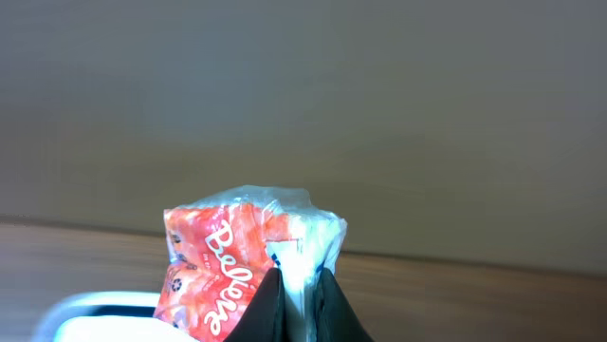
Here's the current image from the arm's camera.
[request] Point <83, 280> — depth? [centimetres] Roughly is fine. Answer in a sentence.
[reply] It's roughly 28 cm from the lens.
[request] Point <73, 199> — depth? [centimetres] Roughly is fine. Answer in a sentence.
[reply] It's roughly 31 cm from the lens.
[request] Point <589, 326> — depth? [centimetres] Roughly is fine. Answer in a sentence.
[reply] It's roughly 35 cm from the lens.
